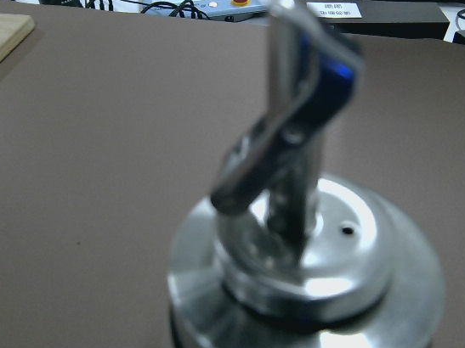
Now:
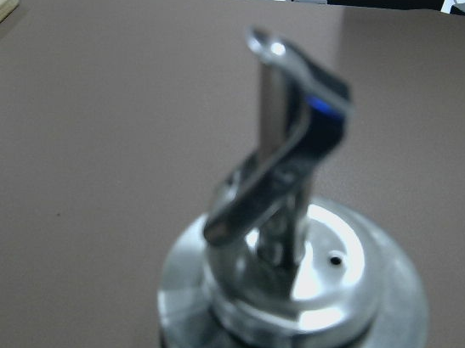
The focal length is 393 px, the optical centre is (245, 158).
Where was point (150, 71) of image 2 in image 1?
[162, 98]
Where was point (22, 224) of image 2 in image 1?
[39, 251]
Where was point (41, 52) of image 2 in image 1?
[56, 77]
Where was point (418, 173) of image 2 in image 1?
[424, 205]
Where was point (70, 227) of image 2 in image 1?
[86, 255]
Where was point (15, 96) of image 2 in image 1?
[31, 121]
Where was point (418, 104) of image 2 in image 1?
[423, 135]
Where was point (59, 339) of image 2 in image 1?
out of view
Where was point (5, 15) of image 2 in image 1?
[21, 39]
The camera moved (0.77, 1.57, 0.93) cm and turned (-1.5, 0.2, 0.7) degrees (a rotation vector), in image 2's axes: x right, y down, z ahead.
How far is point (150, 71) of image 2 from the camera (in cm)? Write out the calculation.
In image 1: (162, 98)
Lens distortion: small
With the camera's turn undone = (162, 98) rotated by (1.5, -0.2, -0.7) degrees = (159, 88)
Disparity in y = 88 - 71 = 17 px
Pixels from centre = 88 - 158 = -70 px
Depth = (focal length * move down - pixels from centre * move ahead) / disparity = (393 * 1.57 - (-70) * 0.93) / 17 = (617.01 - (-65.1)) / 17 = 682.11 / 17 = 40.1 cm
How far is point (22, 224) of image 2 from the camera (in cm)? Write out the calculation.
In image 1: (39, 251)
Lens distortion: small
With the camera's turn undone = (39, 251) rotated by (1.5, -0.2, -0.7) degrees = (40, 243)
Disparity in y = 243 - 224 = 19 px
Pixels from centre = 243 - 158 = 85 px
Depth = (focal length * move down - pixels from centre * move ahead) / disparity = (393 * 1.57 - 85 * 0.93) / 19 = (617.01 - 79.05) / 19 = 537.96 / 19 = 28.3 cm
